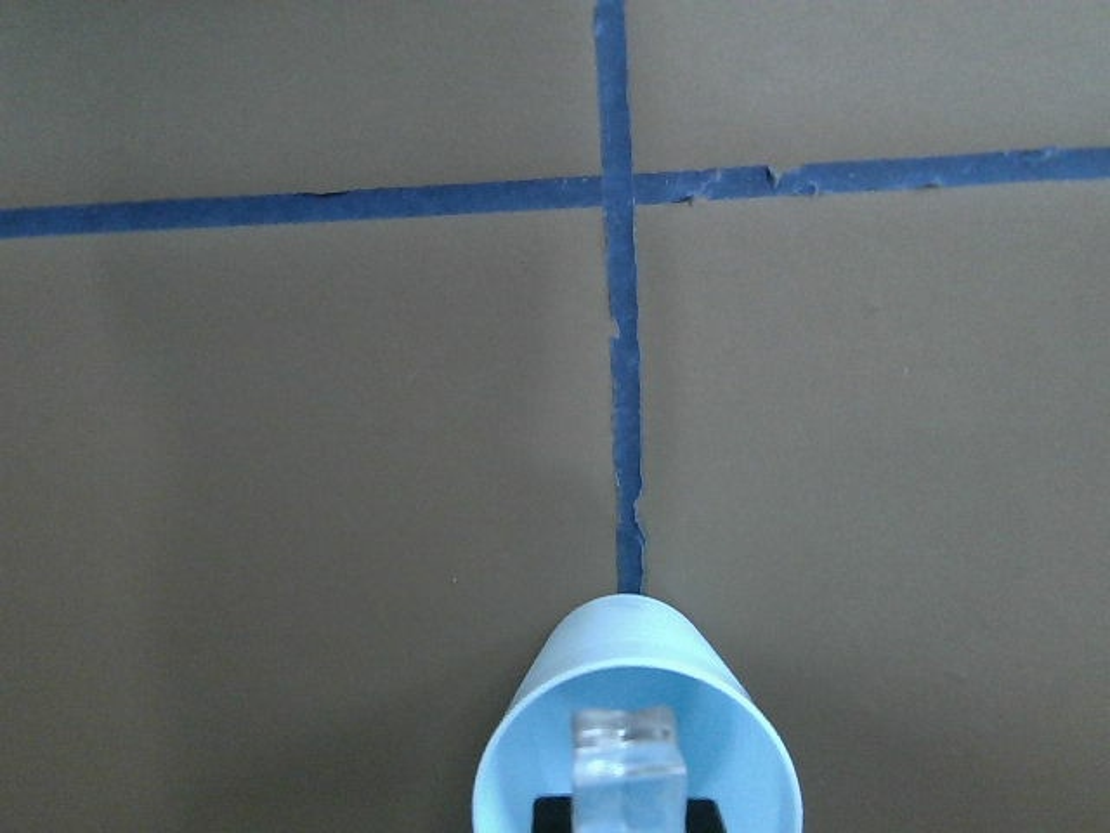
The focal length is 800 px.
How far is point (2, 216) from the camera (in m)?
0.267
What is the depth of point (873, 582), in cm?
26.4
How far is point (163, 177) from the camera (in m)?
0.263
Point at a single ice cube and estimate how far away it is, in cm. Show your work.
Position in the image: (626, 760)
Edge pixels: (573, 769), (685, 769)
Apparent size = 685 - 573 = 112 px
Physical size: about 2.1 cm
Depth = focal length * physical size / apparent size = 800 * 2.1 / 112 = 15.0 cm
